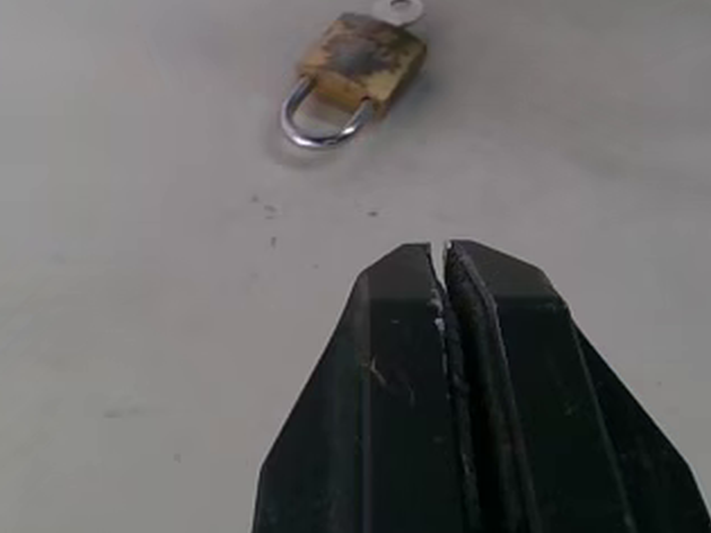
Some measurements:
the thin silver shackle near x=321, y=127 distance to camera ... 8.2 inches.
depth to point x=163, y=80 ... 8.4 inches.
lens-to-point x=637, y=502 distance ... 2.5 inches.
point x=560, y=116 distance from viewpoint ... 8.4 inches.
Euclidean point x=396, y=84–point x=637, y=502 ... 6.1 inches.
